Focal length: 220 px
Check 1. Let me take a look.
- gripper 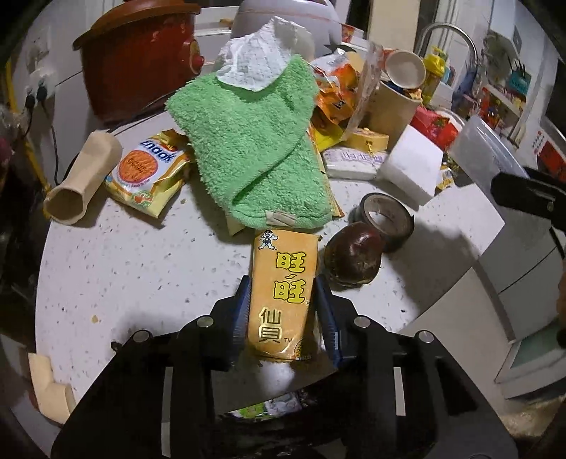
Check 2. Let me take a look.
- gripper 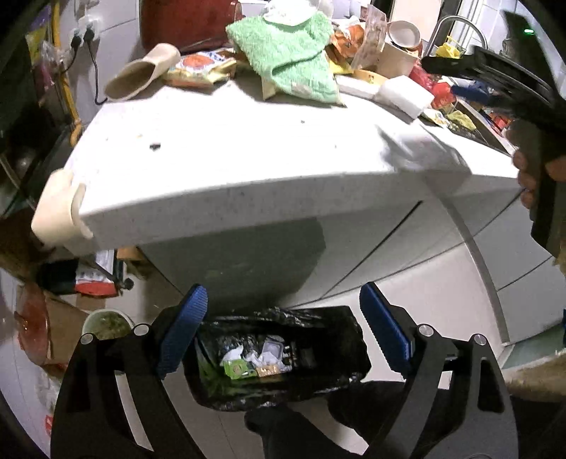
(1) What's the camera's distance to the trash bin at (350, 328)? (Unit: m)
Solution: 0.456
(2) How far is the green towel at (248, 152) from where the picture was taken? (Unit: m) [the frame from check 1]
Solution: 0.131
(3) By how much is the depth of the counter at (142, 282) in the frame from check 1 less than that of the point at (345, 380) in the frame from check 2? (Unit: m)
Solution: 0.286
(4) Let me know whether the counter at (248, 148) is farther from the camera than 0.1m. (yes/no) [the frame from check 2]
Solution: yes
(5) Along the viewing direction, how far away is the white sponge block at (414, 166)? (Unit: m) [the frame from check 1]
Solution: 0.180
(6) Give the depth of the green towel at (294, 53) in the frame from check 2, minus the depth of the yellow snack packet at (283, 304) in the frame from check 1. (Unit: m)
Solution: 0.055
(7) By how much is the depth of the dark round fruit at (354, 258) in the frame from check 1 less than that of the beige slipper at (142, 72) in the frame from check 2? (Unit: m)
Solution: 0.043
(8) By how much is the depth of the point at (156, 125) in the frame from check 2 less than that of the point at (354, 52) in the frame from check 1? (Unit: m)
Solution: 0.096
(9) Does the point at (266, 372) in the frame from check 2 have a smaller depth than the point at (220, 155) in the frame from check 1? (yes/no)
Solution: no
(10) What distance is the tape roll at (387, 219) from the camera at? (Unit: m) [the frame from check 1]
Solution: 0.177
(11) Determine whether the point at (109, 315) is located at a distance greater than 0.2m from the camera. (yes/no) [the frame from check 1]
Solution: no
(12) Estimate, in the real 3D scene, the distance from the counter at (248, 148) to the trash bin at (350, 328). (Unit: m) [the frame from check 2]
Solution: 0.466
